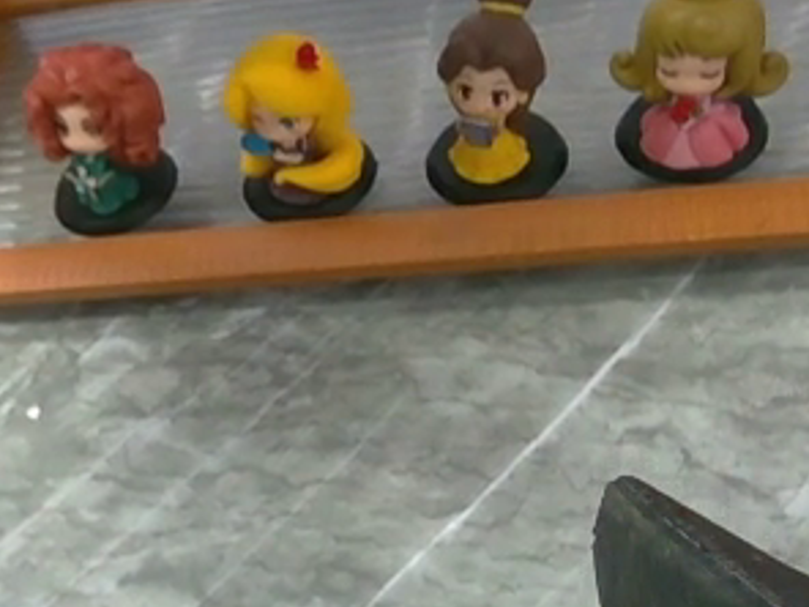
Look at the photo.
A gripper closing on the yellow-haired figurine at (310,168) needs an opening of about 1.5 inches.
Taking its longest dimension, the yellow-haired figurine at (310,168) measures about 2.5 inches.
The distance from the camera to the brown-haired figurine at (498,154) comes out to 13.5 inches.
